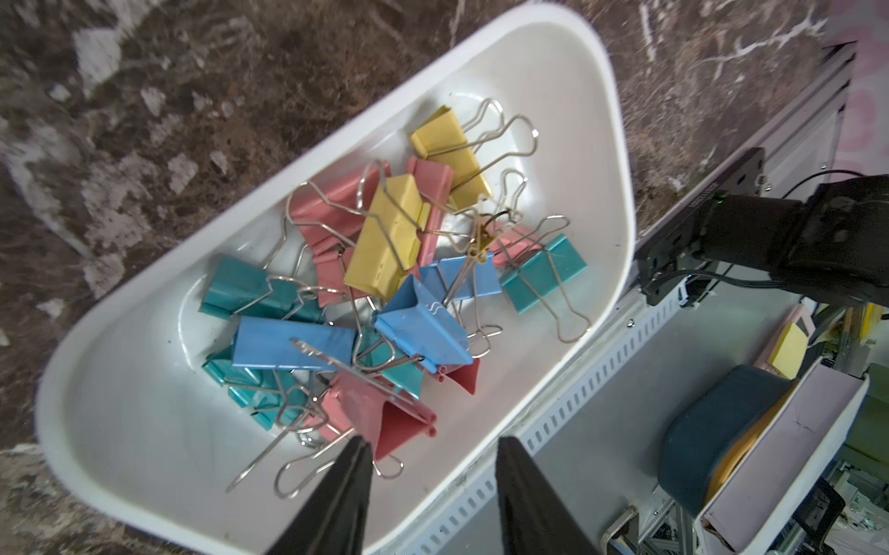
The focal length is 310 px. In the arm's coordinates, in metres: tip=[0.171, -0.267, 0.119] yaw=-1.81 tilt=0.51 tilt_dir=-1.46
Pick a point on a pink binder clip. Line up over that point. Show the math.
Pink binder clip: at (307, 206)
Going straight down, the gripper lands at: (362, 337)
Gap right in the picture ≈ -0.020 m
Gap up in the picture ≈ 0.063 m
Picture right, in the arm's axes = (cos(yaw), sin(yaw)) = (cos(-1.81), sin(-1.81)) = (-0.237, -0.972)
Picture up, in the arm's axes = (-sin(yaw), cos(yaw)) = (0.972, -0.237)
Move = gap right × picture right + gap up × picture up = -0.020 × (-0.237, -0.972) + 0.063 × (0.972, -0.237) = (0.066, 0.005) m
Target = tip + move = (0.171, -0.267) + (0.066, 0.005) = (0.237, -0.262) m
Length of the move = √(0.066² + 0.005²) = 0.066 m
Lined up before the move (within 0.02 m)? 0.066 ≥ 0.02, so no
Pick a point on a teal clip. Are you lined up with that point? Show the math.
Teal clip: at (239, 284)
Going straight down, the gripper lands at: (362, 337)
Gap right in the picture ≈ -0.051 m
Gap up in the picture ≈ 0.033 m
Picture right, in the arm's axes = (cos(yaw), sin(yaw)) = (cos(-1.81), sin(-1.81)) = (-0.237, -0.972)
Picture up, in the arm's axes = (-sin(yaw), cos(yaw)) = (0.972, -0.237)
Move = gap right × picture right + gap up × picture up = -0.051 × (-0.237, -0.972) + 0.033 × (0.972, -0.237) = (0.044, 0.042) m
Target = tip + move = (0.171, -0.267) + (0.044, 0.042) = (0.215, -0.225) m
Length of the move = √(0.044² + 0.042²) = 0.061 m
Lined up (within 0.02 m)? 0.061 ≥ 0.02, so no
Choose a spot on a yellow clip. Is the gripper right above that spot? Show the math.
Yellow clip: at (375, 274)
Going straight down, the gripper lands at: (362, 337)
Gap right in the picture ≈ 0.002 m
Gap up in the picture ≈ 0.038 m
Picture right, in the arm's axes = (cos(yaw), sin(yaw)) = (cos(-1.81), sin(-1.81)) = (-0.237, -0.972)
Picture up, in the arm's axes = (-sin(yaw), cos(yaw)) = (0.972, -0.237)
Move = gap right × picture right + gap up × picture up = 0.002 × (-0.237, -0.972) + 0.038 × (0.972, -0.237) = (0.036, -0.011) m
Target = tip + move = (0.171, -0.267) + (0.036, -0.011) = (0.207, -0.278) m
Length of the move = √(0.036² + (-0.011)²) = 0.038 m
Lined up (within 0.02 m)? 0.038 ≥ 0.02, so no
